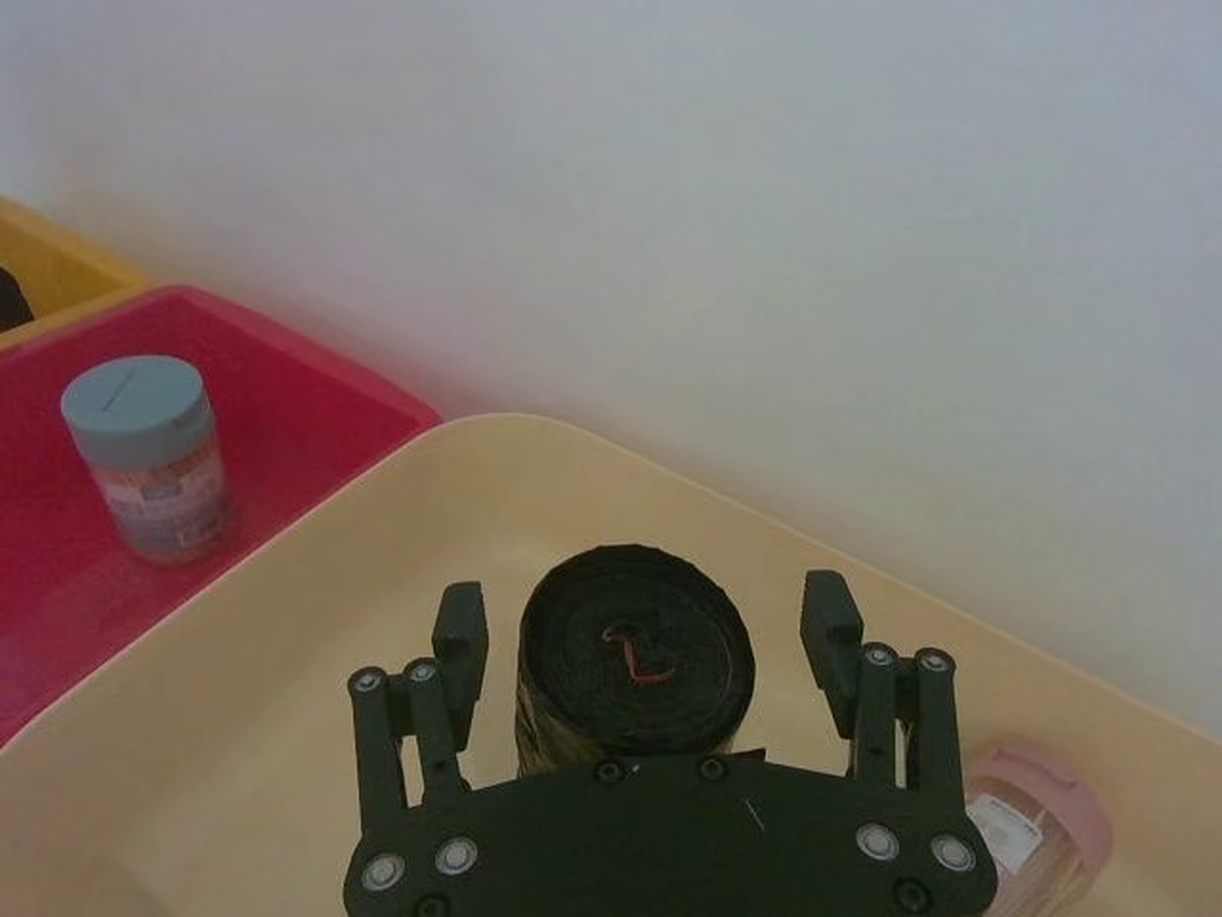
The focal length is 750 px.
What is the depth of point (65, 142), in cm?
41.6
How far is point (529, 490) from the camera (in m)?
0.335
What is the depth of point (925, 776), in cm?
12.7
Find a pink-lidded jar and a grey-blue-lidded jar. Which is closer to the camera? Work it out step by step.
Pink-lidded jar: at (1045, 826), depth ≈ 25.7 cm
Grey-blue-lidded jar: at (138, 411), depth ≈ 28.3 cm
Compare the depths: 25.7 < 28.3
Closer: pink-lidded jar
